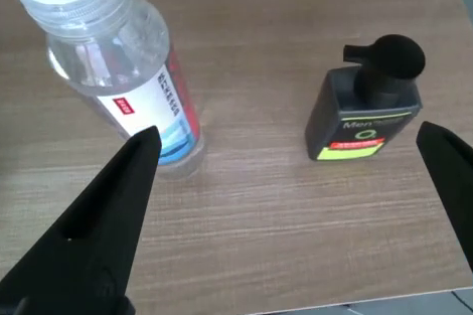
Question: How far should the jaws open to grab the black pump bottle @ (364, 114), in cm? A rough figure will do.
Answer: Approximately 7 centimeters.

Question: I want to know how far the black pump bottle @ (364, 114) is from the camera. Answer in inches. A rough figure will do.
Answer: It's roughly 9 inches from the lens.

